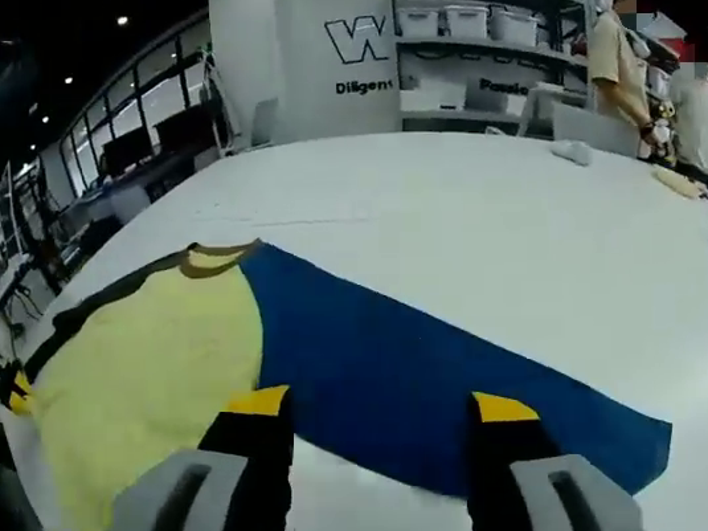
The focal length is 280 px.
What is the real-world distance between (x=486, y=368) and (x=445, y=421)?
0.048m

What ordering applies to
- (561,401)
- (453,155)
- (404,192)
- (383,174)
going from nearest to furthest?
1. (561,401)
2. (404,192)
3. (383,174)
4. (453,155)

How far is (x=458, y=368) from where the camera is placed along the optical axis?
16.4 centimetres

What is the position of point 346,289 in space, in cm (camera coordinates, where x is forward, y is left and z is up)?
(22.6, 0.6, -1.9)

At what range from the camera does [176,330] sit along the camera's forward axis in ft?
0.615

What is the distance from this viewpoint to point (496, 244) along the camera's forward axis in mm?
277

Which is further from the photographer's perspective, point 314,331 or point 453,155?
point 453,155

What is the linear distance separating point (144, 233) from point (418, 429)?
400mm

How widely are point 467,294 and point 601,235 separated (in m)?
0.304

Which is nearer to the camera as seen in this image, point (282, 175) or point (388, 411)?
point (388, 411)

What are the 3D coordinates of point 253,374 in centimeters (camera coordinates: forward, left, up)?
(16.3, 6.6, -7.0)

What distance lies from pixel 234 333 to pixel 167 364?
60 millimetres

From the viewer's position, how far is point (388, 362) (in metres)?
0.172

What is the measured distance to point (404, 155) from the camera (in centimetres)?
51.0

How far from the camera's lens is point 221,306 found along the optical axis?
209mm

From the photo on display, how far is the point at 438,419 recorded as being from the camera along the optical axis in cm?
13.8

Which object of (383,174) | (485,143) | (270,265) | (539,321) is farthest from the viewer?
(485,143)

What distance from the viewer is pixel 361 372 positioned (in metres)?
0.166

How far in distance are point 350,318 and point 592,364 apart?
0.660ft

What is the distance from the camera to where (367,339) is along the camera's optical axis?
0.612 ft

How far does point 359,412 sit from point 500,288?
0.165m

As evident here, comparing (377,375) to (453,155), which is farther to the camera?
(453,155)

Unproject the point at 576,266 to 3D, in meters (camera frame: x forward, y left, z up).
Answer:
(0.245, -0.253, -0.001)
